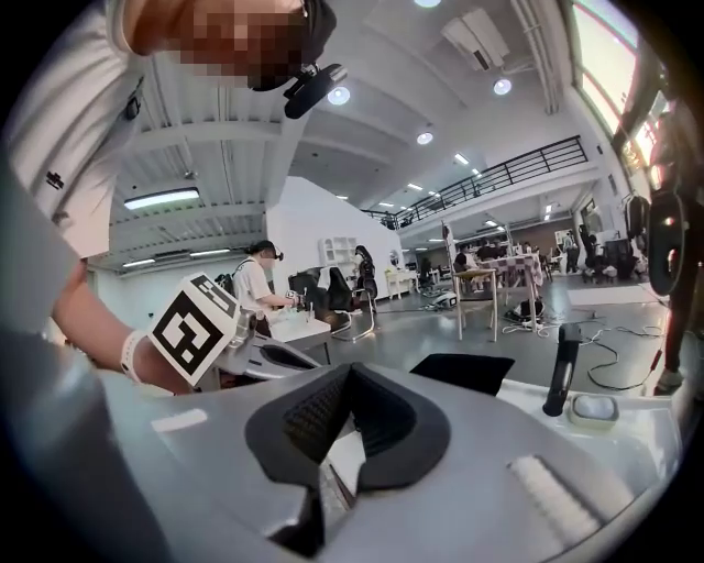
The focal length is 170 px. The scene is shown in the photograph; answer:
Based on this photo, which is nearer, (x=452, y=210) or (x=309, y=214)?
(x=309, y=214)

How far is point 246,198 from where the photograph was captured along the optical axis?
2.617m

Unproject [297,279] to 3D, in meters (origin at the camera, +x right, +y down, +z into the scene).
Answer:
(-0.886, -0.006, 2.631)

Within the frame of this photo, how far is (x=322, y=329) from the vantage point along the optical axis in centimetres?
117.9

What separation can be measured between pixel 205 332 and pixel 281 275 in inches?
116.69

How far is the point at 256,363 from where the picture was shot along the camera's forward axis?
0.147m

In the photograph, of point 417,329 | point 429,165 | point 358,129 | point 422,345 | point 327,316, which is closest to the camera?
point 422,345

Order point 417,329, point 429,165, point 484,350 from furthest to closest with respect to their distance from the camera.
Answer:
point 429,165
point 417,329
point 484,350

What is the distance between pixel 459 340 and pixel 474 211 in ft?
16.954

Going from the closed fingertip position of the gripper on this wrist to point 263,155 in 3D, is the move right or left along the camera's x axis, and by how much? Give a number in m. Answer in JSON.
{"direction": "left", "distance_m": 1.168}

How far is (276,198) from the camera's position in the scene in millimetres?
2511

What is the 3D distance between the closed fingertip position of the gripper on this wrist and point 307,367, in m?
0.131

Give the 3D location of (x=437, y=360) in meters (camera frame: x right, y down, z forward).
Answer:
(0.221, 0.207, 0.378)

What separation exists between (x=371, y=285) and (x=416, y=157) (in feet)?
17.626

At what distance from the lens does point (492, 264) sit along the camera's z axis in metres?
1.357

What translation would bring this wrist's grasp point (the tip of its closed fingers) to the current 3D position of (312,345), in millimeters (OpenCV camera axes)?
(-268, 412, 1007)

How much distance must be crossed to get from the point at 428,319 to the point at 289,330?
6.741 ft

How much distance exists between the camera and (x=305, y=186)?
364.8 cm

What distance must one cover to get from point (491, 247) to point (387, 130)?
4.665m

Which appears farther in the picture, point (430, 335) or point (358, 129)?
point (358, 129)

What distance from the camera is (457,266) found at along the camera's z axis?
11.895 feet

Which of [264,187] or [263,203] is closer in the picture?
[264,187]

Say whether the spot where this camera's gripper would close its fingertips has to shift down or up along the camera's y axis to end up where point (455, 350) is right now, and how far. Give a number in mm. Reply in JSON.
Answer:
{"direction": "down", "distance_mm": 597}

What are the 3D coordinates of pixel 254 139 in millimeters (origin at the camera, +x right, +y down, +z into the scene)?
(-1015, -1476, 1270)

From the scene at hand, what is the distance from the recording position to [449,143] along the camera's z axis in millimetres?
4128

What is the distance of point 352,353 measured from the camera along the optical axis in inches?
70.91

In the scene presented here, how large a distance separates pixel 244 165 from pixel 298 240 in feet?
5.798
